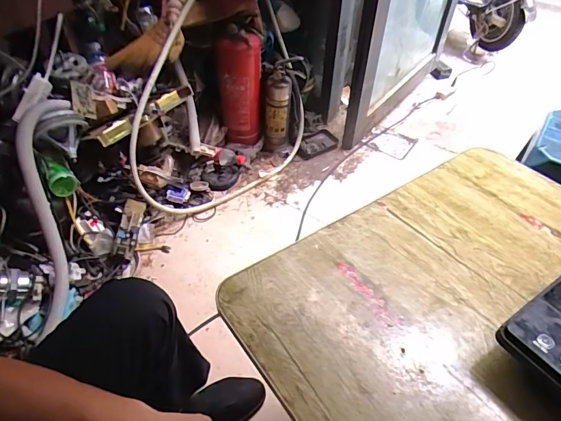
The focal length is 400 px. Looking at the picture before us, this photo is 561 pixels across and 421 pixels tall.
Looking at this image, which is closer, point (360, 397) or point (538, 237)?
point (360, 397)

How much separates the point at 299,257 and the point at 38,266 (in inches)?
32.13

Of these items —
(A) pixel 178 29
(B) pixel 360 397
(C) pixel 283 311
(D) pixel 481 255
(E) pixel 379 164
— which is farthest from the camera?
(E) pixel 379 164

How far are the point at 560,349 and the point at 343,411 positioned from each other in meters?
0.257

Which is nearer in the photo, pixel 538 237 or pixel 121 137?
pixel 538 237

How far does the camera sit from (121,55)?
121.2 centimetres

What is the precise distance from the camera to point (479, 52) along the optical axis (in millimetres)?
2405

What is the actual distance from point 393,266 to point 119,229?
2.774 feet

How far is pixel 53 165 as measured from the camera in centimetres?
108.8

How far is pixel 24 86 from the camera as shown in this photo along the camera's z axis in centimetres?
106.8

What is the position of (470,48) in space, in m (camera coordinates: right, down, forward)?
(1.163, -0.989, 2.442)

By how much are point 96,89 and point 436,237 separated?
3.414 ft

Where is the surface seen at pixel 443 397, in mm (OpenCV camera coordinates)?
(192, 221, 472)

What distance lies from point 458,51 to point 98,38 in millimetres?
2195

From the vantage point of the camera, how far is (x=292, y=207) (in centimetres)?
136.9

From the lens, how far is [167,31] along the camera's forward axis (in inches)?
49.42

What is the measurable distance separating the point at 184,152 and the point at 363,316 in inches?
38.20

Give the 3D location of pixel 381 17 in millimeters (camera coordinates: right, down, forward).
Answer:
(325, -621, 1283)

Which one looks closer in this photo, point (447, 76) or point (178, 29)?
point (178, 29)

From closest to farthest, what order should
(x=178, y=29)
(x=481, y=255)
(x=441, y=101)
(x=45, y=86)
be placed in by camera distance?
(x=481, y=255) → (x=45, y=86) → (x=178, y=29) → (x=441, y=101)

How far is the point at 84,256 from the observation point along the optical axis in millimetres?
1132

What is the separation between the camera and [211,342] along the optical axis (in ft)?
3.347

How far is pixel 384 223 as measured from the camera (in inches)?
26.96
